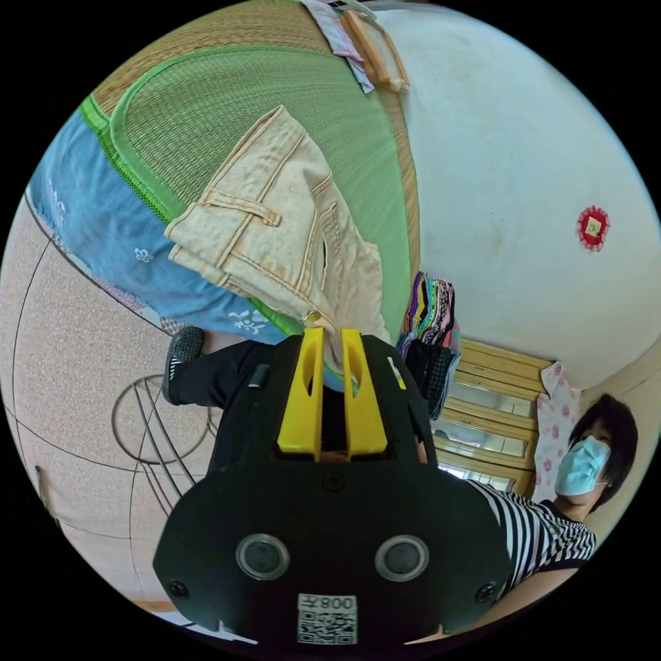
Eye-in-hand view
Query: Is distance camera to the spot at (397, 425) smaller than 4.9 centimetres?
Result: No
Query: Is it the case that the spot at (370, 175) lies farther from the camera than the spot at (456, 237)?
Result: No
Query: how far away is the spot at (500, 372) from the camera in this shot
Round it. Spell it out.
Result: One hundred seventy centimetres
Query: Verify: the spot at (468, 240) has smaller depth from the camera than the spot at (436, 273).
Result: Yes
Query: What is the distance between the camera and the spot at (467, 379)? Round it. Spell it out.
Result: One hundred eighty-one centimetres
